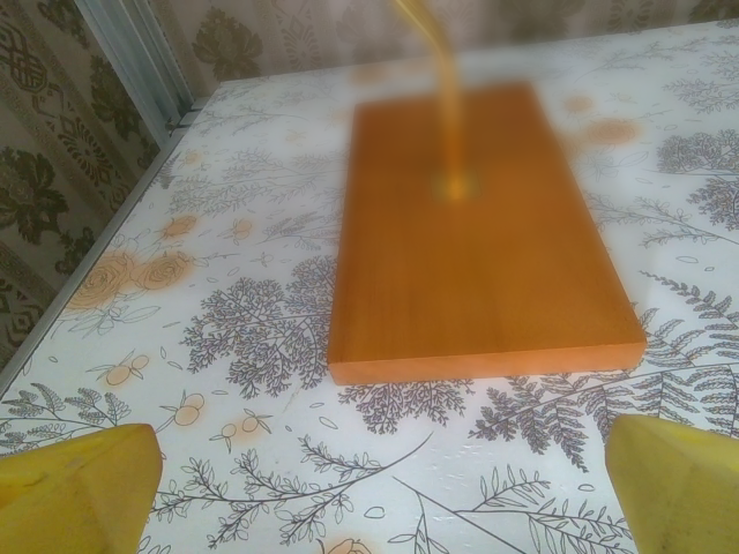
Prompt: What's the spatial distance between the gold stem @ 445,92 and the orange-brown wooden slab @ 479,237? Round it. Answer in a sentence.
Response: They're about 3 inches apart.

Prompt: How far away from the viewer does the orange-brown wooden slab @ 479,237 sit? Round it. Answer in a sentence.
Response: It's roughly 8 inches from the lens.

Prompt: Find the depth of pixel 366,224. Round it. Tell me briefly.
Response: 9 inches.

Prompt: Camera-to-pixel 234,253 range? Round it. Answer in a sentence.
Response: It's about 10 inches away.

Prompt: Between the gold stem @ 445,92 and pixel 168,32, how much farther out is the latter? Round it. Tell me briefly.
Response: 9 inches.

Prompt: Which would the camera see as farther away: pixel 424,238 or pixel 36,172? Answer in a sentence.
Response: It would be pixel 36,172.

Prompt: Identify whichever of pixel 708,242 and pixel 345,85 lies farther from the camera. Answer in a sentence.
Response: It's pixel 345,85.

